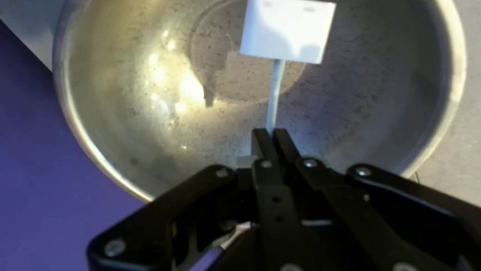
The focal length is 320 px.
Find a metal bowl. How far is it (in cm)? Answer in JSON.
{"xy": [164, 94], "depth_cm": 23.3}
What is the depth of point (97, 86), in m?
0.189
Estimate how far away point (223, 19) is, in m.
0.210
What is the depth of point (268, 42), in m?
0.139
